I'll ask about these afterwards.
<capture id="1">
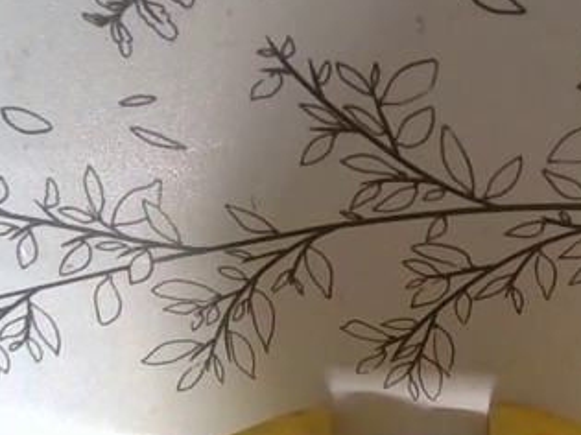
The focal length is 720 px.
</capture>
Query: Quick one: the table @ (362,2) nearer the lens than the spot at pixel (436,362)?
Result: Yes
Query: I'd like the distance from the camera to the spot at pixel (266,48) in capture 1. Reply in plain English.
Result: Depth: 7.1 cm.
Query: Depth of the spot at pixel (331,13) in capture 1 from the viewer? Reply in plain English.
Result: About 6.7 cm.
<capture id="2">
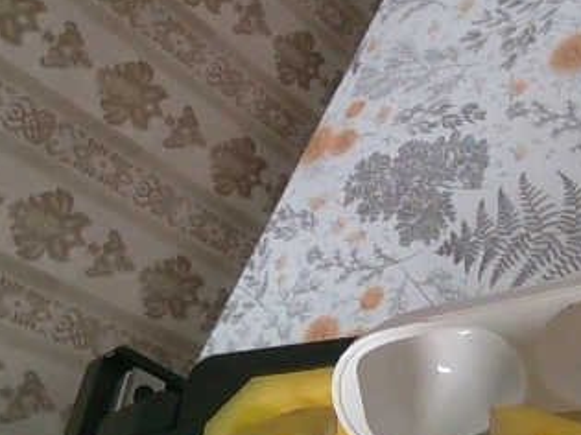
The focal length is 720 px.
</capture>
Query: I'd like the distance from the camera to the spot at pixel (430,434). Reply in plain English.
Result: Close to 10.5 cm.
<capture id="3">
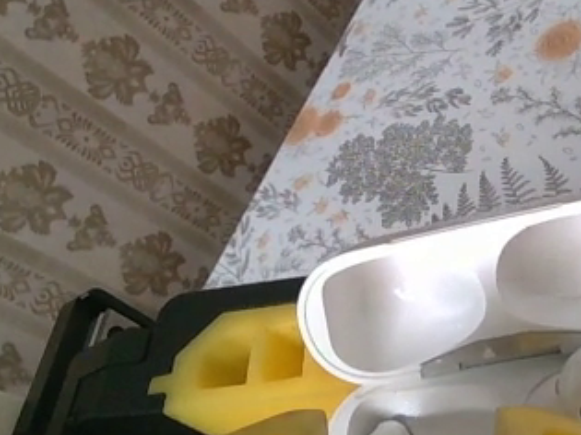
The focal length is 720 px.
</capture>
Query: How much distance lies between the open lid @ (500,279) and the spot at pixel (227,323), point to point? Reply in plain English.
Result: Around 5.5 cm, point to point.
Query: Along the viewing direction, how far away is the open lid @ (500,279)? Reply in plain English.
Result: Depth: 9.8 cm.
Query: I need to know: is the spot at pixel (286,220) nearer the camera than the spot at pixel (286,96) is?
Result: Yes
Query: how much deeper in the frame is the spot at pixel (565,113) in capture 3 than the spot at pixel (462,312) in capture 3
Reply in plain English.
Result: The spot at pixel (565,113) in capture 3 is 40.4 cm farther back.
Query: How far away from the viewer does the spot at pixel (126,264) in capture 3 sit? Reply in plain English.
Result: I'd say 74.3 cm.
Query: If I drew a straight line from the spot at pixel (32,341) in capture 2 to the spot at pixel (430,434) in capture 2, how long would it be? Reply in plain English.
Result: Best guess: 63.6 cm.
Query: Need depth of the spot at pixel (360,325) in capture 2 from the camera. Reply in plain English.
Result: Maybe 56.6 cm.
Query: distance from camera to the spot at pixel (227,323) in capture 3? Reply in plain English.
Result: Roughly 13.5 cm from the viewpoint.
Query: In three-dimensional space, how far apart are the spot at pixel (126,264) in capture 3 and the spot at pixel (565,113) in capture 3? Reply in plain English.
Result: About 44.8 cm apart.
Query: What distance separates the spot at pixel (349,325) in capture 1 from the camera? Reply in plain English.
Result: It's roughly 8.7 cm from the lens.
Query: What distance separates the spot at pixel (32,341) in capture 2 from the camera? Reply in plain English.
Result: It's about 68.6 cm away.
